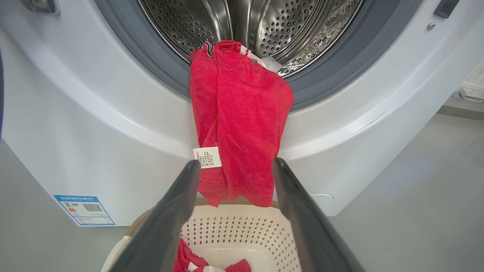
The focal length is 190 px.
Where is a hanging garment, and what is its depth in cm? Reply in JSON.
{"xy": [238, 113], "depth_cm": 19.3}
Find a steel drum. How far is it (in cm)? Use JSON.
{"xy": [257, 22], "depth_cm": 48.0}
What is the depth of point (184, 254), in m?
0.26
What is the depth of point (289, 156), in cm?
28.9
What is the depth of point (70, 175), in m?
0.25
